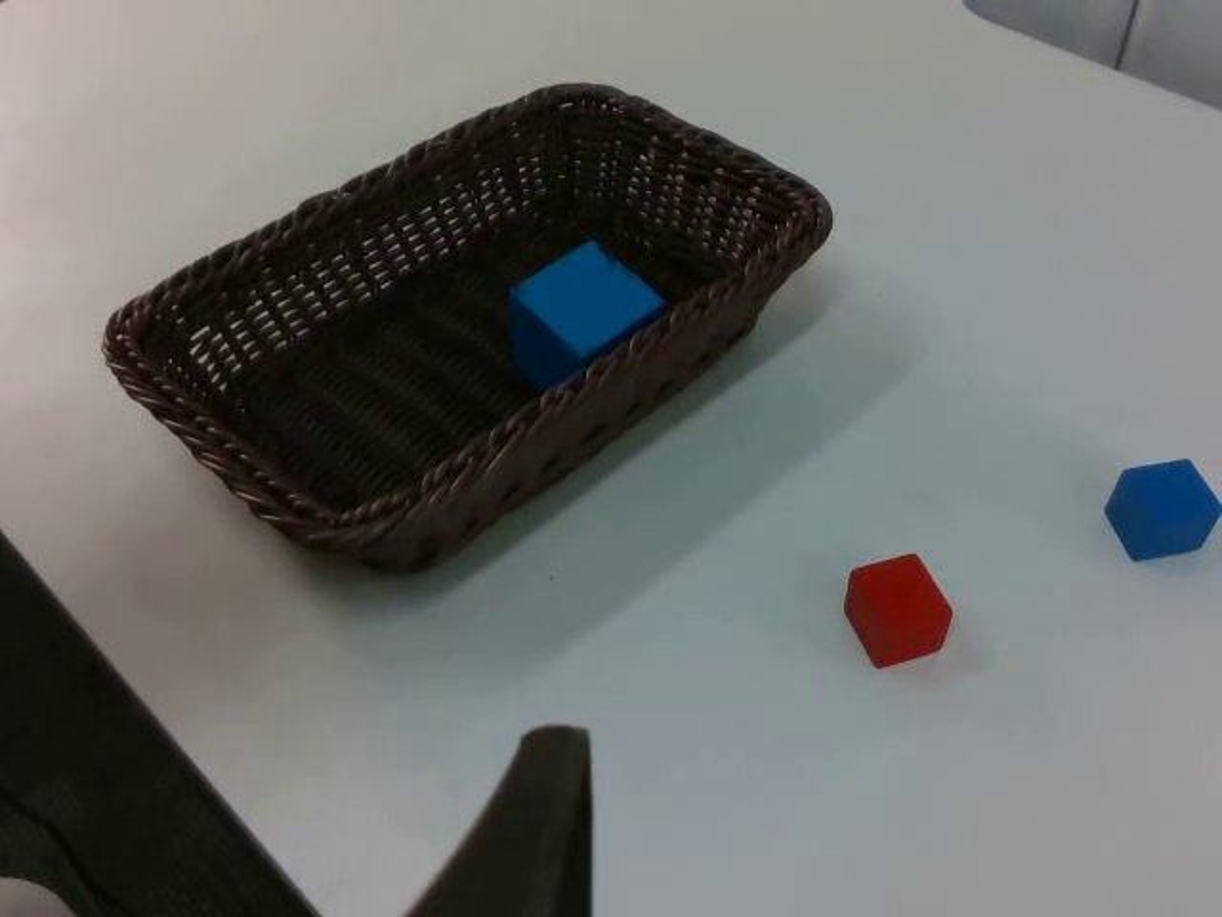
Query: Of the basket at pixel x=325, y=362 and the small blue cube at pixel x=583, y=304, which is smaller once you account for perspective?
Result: The small blue cube.
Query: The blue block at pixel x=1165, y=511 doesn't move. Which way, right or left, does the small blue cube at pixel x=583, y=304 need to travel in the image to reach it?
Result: Right.
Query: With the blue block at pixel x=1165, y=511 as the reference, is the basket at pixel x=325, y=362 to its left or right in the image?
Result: Left.
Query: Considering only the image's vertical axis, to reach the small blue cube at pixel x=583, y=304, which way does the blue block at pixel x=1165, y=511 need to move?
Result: Up.
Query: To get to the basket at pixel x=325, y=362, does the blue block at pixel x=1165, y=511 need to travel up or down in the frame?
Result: Up.
